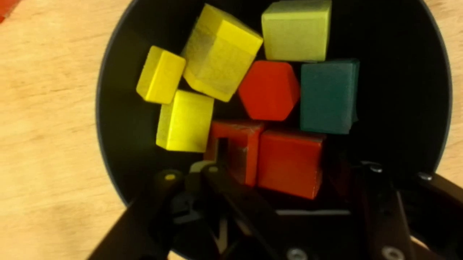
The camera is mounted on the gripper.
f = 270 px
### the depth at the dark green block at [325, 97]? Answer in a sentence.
The estimated depth of the dark green block at [325, 97] from the camera is 15.7 cm.

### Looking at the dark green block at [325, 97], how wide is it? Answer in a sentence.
The physical width of the dark green block at [325, 97] comes out to 3.1 cm.

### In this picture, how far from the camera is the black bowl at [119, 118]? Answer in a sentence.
The depth of the black bowl at [119, 118] is 13.7 cm.

